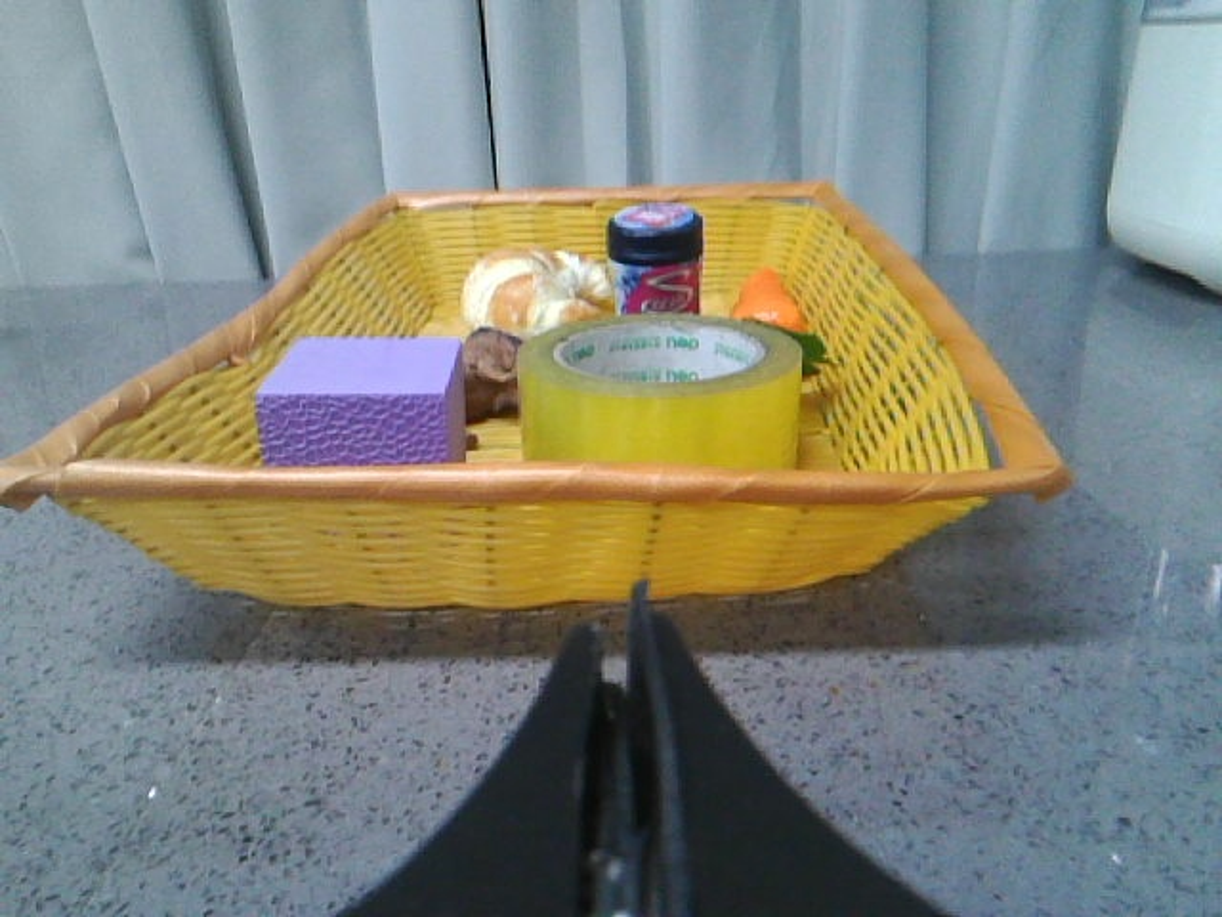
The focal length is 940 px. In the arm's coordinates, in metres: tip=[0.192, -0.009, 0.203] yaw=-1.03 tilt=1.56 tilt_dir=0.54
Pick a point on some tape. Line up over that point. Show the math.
Tape: pixel (690, 390)
Going straight down, the gripper lands: below the image
Error right in the image ≈ 0.022 m
Error up in the image ≈ 0.206 m
Image right, in the arm's axes = (cos(yaw), sin(yaw)) = (cos(-1.03), sin(-1.03)) = (0.515, -0.857)
Image up, in the arm's axes = (-sin(yaw), cos(yaw)) = (0.857, 0.515)
Move = error right * image right + error up * image up = 0.022 * (0.515, -0.857) + 0.206 * (0.857, 0.515) = (0.188, 0.087) m
New position = tip + move = (0.192, -0.009) + (0.188, 0.087) = (0.380, 0.078) m
Distance to move = sqrt(0.188^2 + 0.087^2) = 0.207 m
Lined up already (within 0.02 m)? 0.207 >= 0.02, so no
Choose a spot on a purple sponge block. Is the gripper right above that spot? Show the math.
Purple sponge block: pixel (346, 400)
Going straight down, the gripper lands: below the image
Error right in the image ≈ -0.088 m
Error up in the image ≈ 0.187 m
Image right, in the arm's axes = (cos(yaw), sin(yaw)) = (cos(-1.03), sin(-1.03)) = (0.515, -0.857)
Image up, in the arm's axes = (-sin(yaw), cos(yaw)) = (0.857, 0.515)
Move = error right * image right + error up * image up = -0.088 * (0.515, -0.857) + 0.187 * (0.857, 0.515) = (0.115, 0.172) m
New position = tip + move = (0.192, -0.009) + (0.115, 0.172) = (0.307, 0.163) m
Distance to move = sqrt(0.115^2 + 0.172^2) = 0.207 m
Lined up (within 0.02 m)? 0.207 >= 0.02, so no
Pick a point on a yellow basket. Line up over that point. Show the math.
Yellow basket: pixel (499, 530)
Going straight down, the gripper lands: below the image
Error right in the image ≈ -0.038 m
Error up in the image ≈ 0.141 m
Image right, in the arm's axes = (cos(yaw), sin(yaw)) = (cos(-1.03), sin(-1.03)) = (0.515, -0.857)
Image up, in the arm's axes = (-sin(yaw), cos(yaw)) = (0.857, 0.515)
Move = error right * image right + error up * image up = -0.038 * (0.515, -0.857) + 0.141 * (0.857, 0.515) = (0.101, 0.105) m
New position = tip + move = (0.192, -0.009) + (0.101, 0.105) = (0.293, 0.096) m
Distance to move = sqrt(0.101^2 + 0.105^2) = 0.146 m
Lined up already (within 0.02 m)? 0.146 >= 0.02, so no
